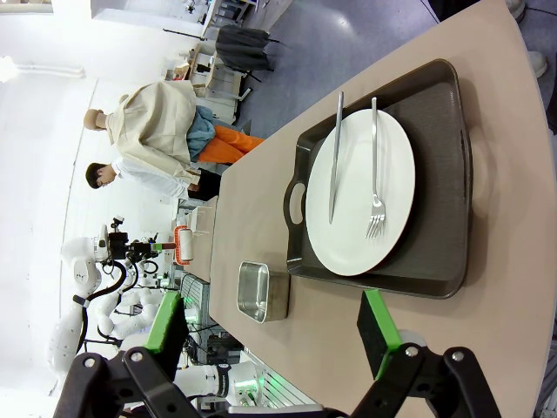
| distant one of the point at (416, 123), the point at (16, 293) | the point at (16, 293) |
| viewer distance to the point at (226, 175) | 1.24 m |
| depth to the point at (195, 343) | 2.09 m |
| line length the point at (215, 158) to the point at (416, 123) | 1.95 m |
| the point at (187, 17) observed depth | 3.90 m |
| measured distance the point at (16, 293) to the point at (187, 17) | 4.86 m |
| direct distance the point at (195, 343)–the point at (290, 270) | 1.80 m |
